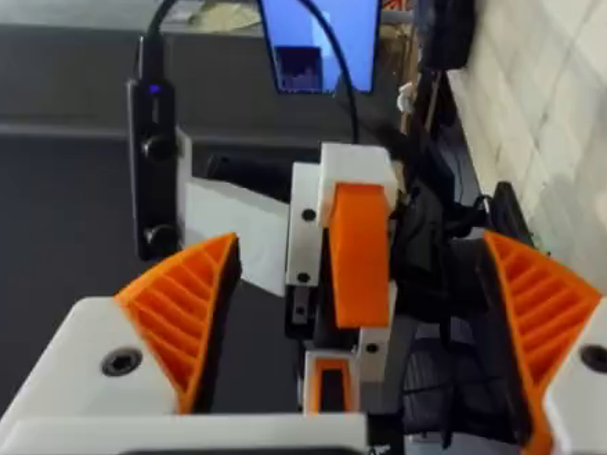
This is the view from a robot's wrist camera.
What's the depth to the surface at (108, 289) (cm)? Just the number. 249.6
How far is the surface at (108, 289) located from the surface at (528, 83) (cm)? Just the number. 238.4
Estimate how far from the lens the surface at (152, 374) is. In cm, please. Just the number. 13.6
Work out how far the surface at (531, 150) is from the camera's viewpoint. In cm, please. Just the number. 42.6
Calculate the distance from the surface at (531, 150) to the surface at (371, 220). In cm, please. Just the number. 29.1
Depth of the surface at (11, 162) from the viewer (cm)? Just the number. 319.2
Estimate the camera's range to the surface at (528, 83). In cm, please. Just the number. 43.6
